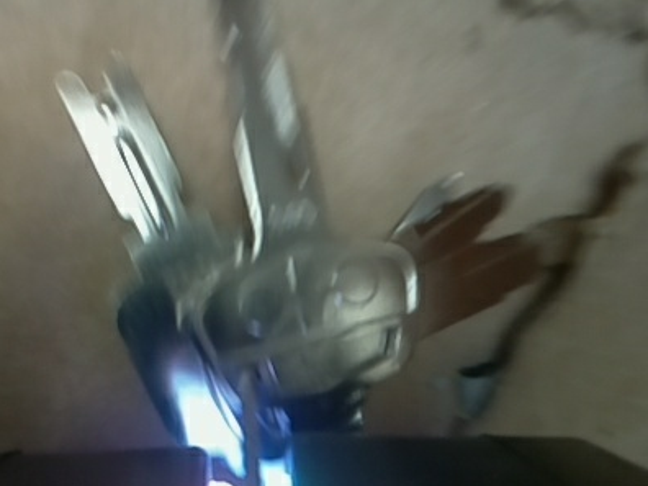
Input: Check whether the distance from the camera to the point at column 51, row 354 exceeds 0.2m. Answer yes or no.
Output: No
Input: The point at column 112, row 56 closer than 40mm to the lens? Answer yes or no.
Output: No
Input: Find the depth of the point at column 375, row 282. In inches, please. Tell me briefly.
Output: Seen from the camera, the point at column 375, row 282 lies at a depth of 3.0in.
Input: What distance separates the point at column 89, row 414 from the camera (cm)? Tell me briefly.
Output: Relative to the camera, the point at column 89, row 414 sits at a depth of 7.4cm.
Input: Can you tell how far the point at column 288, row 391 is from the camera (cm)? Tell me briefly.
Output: From the lens, the point at column 288, row 391 is about 7.4cm away.
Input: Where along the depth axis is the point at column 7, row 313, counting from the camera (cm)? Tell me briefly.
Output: Along the camera's viewing axis, the point at column 7, row 313 is 6.8cm out.
